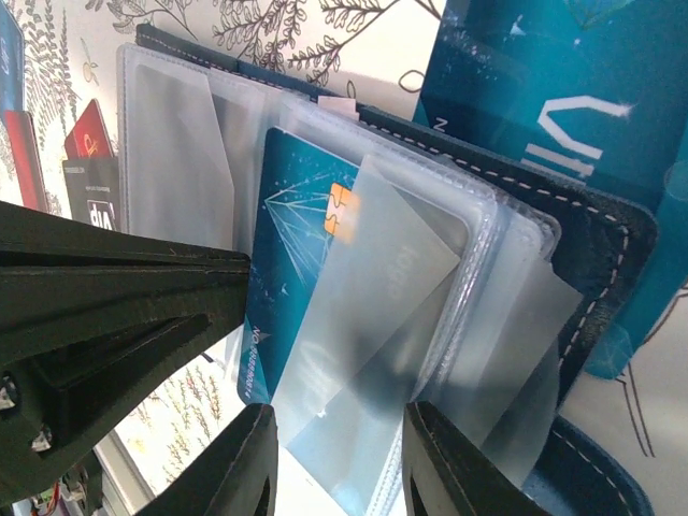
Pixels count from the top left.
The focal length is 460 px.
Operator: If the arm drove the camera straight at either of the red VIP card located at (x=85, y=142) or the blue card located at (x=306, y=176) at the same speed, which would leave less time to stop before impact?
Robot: The blue card.
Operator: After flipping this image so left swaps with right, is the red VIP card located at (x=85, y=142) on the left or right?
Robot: Right.
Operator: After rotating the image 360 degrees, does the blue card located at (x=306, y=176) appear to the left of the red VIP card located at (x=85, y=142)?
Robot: No.
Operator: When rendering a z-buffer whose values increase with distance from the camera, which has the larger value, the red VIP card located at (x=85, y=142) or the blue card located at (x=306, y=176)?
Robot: The red VIP card.
